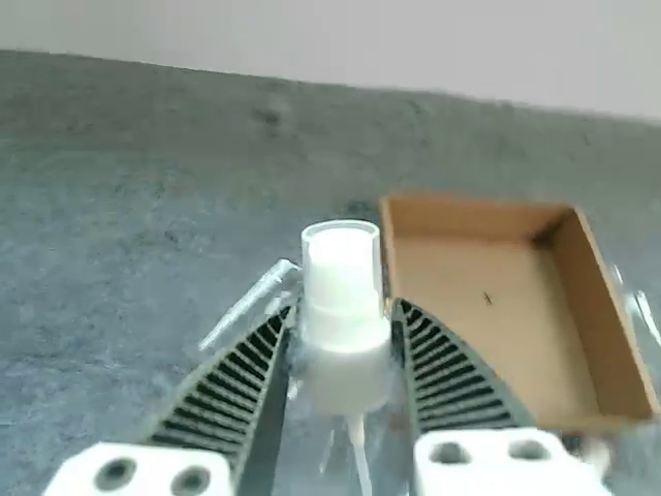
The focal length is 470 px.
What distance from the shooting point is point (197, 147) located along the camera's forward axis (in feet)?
1.316

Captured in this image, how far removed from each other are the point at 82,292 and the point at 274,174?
6.74 inches

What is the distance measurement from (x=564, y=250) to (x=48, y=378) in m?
0.364

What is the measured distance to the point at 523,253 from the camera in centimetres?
37.8

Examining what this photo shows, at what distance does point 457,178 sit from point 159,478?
1.276ft

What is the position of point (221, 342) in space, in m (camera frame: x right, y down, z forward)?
(-0.071, 0.062, 0.306)

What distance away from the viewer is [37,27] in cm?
41.2

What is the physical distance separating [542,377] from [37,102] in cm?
46.0

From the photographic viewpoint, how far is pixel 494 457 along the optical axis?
0.071m

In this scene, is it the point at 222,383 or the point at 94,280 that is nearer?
the point at 222,383

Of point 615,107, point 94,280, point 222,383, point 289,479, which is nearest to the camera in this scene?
point 222,383

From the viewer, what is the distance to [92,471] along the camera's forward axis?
0.072 metres

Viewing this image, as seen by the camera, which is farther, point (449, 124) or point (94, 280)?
point (449, 124)

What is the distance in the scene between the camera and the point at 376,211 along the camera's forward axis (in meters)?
0.386

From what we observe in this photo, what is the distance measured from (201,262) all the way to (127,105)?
0.181 metres

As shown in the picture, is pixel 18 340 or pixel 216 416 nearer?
pixel 216 416

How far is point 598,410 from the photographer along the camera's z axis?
311 millimetres

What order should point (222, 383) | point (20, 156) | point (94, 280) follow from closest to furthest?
point (222, 383) → point (94, 280) → point (20, 156)

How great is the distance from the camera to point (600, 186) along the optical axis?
1.435 ft

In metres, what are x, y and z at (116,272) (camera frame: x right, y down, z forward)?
(-0.148, 0.017, 0.325)

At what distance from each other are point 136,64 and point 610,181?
0.464 m

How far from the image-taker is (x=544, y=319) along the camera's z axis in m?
0.346

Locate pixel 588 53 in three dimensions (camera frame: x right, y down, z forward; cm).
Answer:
(23.8, -18.0, 43.2)
